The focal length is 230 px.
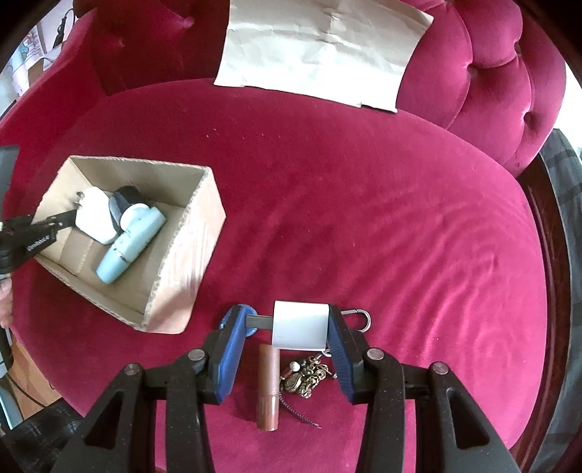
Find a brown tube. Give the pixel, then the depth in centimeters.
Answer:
(268, 388), 14.3 centimeters

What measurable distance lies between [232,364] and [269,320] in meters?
0.035

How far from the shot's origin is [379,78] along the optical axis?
0.930 feet

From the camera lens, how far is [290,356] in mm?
162

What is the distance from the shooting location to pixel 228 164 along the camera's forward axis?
22.9cm

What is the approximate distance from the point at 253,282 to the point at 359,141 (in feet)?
0.698

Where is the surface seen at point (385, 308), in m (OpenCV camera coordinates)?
(0.084, 0.063, 0.181)

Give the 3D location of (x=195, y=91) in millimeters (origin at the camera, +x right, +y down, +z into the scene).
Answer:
(-153, -240, 287)

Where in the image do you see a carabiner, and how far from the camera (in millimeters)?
(358, 320), 176 millimeters

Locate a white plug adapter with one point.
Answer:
(94, 215)

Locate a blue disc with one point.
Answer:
[250,314]

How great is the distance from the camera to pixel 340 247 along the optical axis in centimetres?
20.1

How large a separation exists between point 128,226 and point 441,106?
47.7 centimetres

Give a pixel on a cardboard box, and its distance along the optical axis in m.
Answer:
(202, 255), 0.174 m

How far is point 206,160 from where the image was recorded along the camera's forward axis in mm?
231

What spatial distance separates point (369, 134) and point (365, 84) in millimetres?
118

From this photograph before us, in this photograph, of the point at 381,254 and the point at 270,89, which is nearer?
the point at 381,254

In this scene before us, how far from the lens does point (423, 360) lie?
0.162 meters

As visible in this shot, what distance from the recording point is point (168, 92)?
28.8 cm

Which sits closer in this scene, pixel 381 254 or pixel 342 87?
pixel 381 254

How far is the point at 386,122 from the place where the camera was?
28.6 centimetres

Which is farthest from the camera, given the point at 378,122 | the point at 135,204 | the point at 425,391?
the point at 378,122

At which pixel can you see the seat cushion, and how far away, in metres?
[382, 219], 0.216 metres
